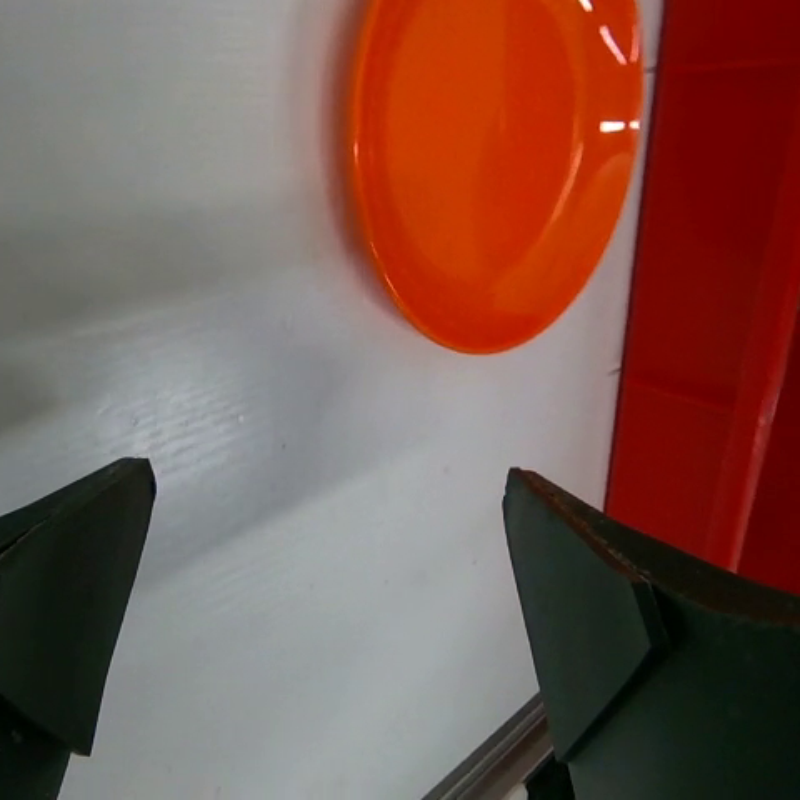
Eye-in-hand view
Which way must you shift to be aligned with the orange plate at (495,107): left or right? Right
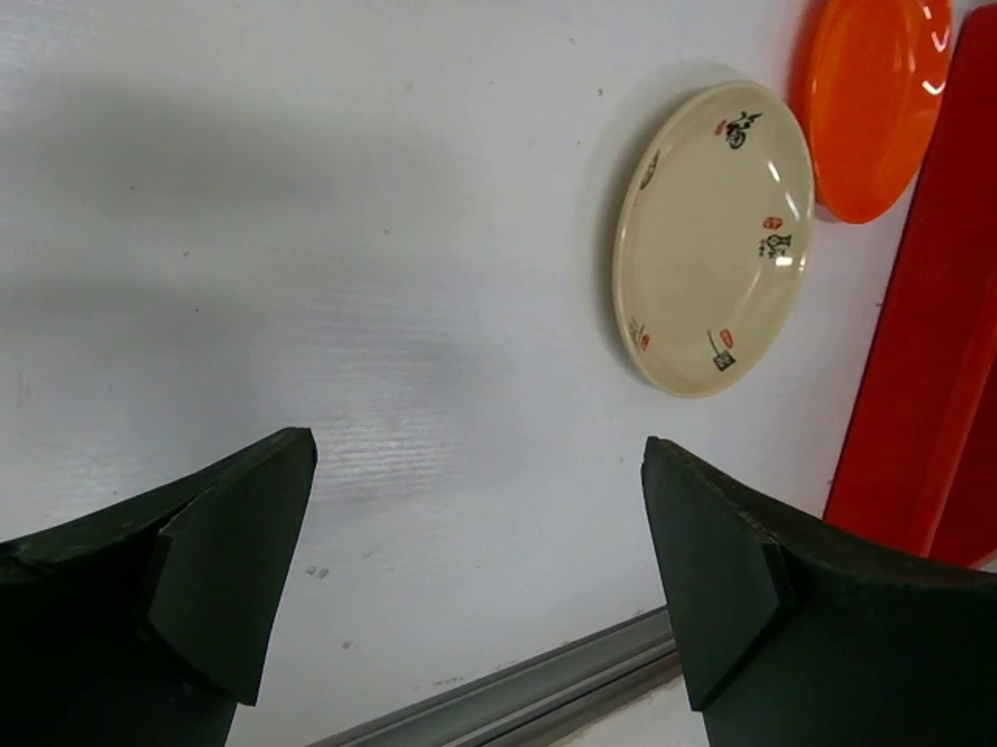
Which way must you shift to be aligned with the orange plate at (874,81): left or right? Right
